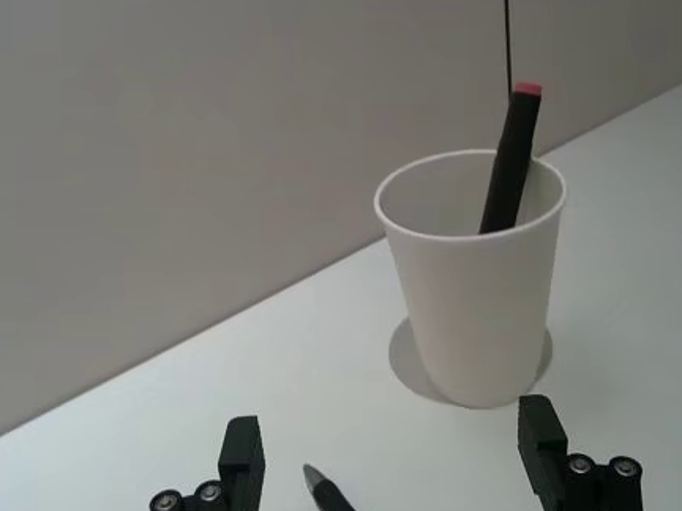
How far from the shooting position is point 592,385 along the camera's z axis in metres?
0.323

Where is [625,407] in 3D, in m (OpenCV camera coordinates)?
(0.142, 0.076, 0.307)

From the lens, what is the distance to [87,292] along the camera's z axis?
14.42 inches

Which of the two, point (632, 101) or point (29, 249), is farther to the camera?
point (632, 101)

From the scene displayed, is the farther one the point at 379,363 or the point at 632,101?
the point at 632,101

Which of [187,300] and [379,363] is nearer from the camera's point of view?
[379,363]

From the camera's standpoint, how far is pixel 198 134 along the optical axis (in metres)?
0.367

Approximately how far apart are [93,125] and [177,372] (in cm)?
15.3

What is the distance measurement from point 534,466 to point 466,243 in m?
0.104

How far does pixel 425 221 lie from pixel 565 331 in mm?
114

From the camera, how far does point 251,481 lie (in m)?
0.169

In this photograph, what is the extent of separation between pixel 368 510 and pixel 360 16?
0.292 metres

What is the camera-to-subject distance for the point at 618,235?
16.92 inches

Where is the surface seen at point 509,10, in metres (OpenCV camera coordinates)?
(0.130, -0.190, 0.465)

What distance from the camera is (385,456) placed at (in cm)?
30.8

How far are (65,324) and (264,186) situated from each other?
0.469ft

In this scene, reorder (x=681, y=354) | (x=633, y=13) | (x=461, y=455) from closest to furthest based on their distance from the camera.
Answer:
(x=461, y=455)
(x=681, y=354)
(x=633, y=13)

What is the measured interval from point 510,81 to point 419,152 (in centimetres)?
10.5

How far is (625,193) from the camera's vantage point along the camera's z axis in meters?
0.476

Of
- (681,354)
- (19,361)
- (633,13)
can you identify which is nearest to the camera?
(681,354)

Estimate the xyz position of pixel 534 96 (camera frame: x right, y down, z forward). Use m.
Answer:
(0.091, -0.075, 0.285)

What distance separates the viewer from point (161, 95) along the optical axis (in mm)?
346

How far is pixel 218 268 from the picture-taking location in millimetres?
410
